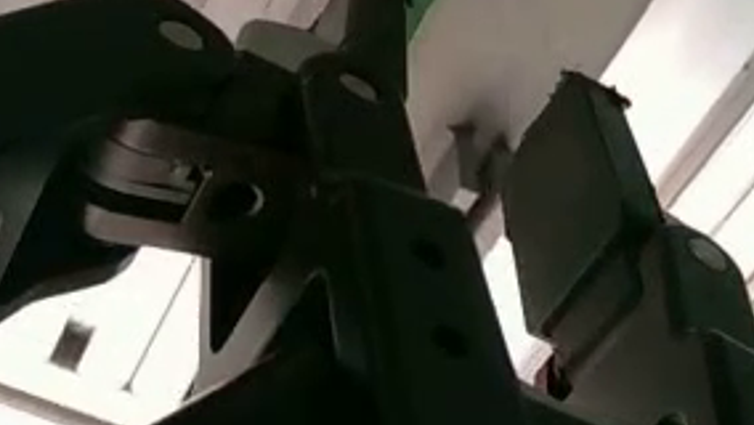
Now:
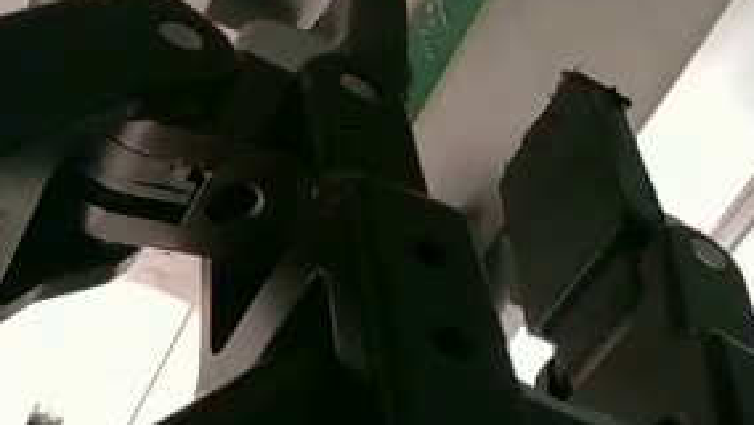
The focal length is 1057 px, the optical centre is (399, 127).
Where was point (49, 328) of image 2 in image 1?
hidden
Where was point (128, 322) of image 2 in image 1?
hidden
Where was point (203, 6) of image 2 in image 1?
out of view
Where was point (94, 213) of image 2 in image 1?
on the gripper
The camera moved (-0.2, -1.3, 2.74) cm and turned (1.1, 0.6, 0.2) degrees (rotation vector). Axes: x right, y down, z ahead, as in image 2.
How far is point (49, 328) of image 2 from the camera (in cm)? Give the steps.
Same point in image 1: hidden, so can't triangulate
Estimated depth: about 25.3 cm
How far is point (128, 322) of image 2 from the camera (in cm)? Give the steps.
Same point in image 1: hidden, so can't triangulate
Estimated depth: about 25.2 cm
